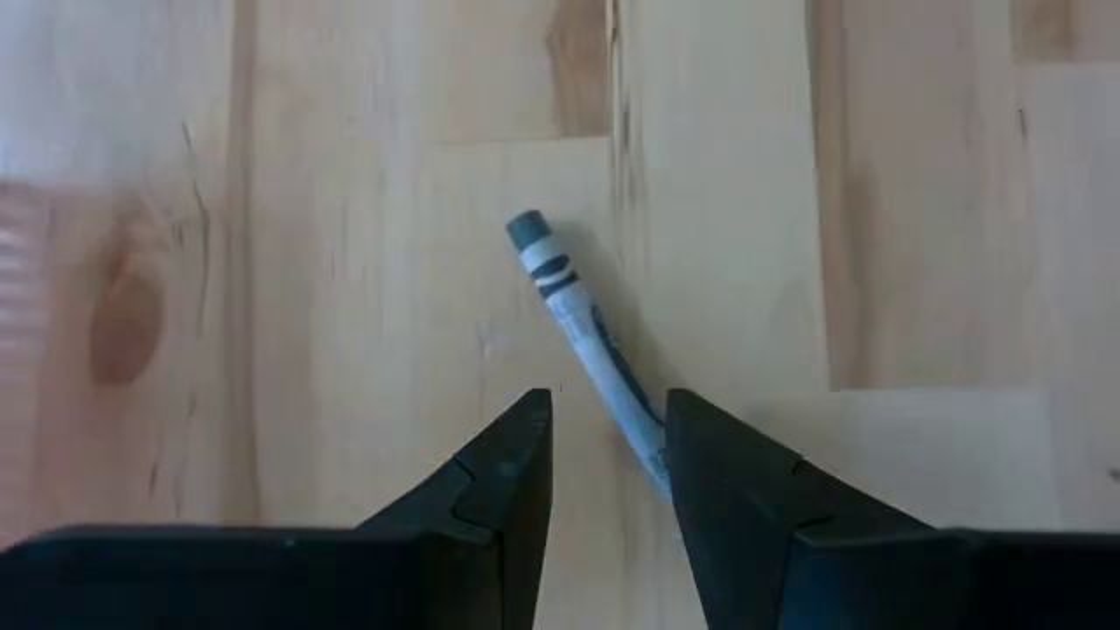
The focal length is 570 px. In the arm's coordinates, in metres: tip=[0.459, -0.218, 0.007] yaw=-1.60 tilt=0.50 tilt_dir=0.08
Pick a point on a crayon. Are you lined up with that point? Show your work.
Crayon: at (578, 324)
Where the gripper would land: (615, 418)
Offset right in the image: about -0.008 m
Offset up in the image: about 0.019 m
Image right, in the arm's axes = (cos(yaw), sin(yaw)) = (cos(-1.60), sin(-1.60)) = (-0.029, -1.000)
Image up, in the arm's axes = (-sin(yaw), cos(yaw)) = (1.000, -0.029)
Move = offset right * image right + offset up * image up = -0.008 * (-0.029, -1.000) + 0.019 * (1.000, -0.029) = (0.019, 0.007) m
Target = tip + move = (0.459, -0.218) + (0.019, 0.007) = (0.478, -0.211) m
Length of the move = sqrt(0.019^2 + 0.007^2) = 0.02025 m
Lined up (within 0.02 m)? 0.02025 >= 0.02, so no
